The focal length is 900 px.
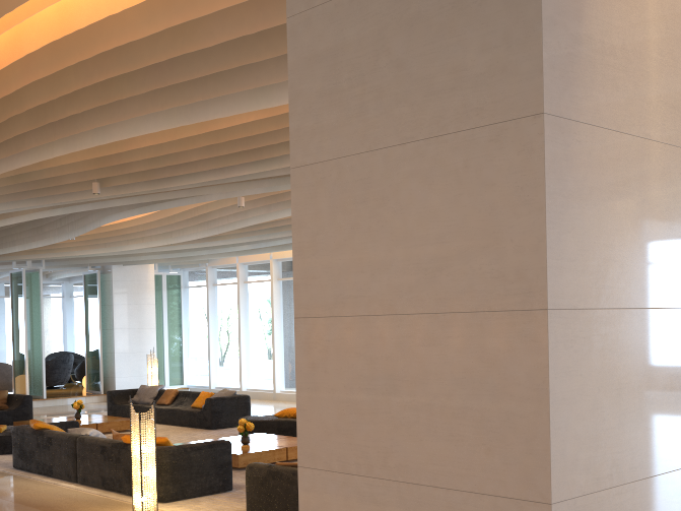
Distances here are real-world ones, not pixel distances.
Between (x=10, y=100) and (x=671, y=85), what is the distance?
20.5ft

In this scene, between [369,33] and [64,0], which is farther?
[64,0]

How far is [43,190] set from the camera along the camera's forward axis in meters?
11.7

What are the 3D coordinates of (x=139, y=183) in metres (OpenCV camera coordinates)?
(-2.42, -0.86, 10.95)

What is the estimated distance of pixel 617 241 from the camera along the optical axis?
3195 millimetres

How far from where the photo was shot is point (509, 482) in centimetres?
294

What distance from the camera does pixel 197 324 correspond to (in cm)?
2500

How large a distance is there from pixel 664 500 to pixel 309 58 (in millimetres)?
2229

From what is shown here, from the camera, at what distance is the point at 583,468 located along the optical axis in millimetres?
2961

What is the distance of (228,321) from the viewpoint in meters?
23.9

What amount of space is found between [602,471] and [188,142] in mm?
7450

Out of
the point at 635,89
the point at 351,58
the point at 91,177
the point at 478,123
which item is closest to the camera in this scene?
the point at 478,123

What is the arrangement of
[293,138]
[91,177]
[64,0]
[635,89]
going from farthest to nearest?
[91,177] → [64,0] → [293,138] → [635,89]

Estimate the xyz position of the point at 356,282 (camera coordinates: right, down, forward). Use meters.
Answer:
(0.06, 0.11, 3.51)

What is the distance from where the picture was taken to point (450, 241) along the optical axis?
3177mm

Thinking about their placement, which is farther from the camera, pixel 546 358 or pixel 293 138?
pixel 293 138

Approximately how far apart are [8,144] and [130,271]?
14763 millimetres

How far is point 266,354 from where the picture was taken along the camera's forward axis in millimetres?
22738

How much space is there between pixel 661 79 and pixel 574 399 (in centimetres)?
132

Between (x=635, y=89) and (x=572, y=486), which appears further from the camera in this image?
(x=635, y=89)

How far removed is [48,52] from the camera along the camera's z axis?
7162 millimetres

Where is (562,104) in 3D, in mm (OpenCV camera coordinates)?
(726, -490, 3000)

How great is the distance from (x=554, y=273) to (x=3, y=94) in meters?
6.16
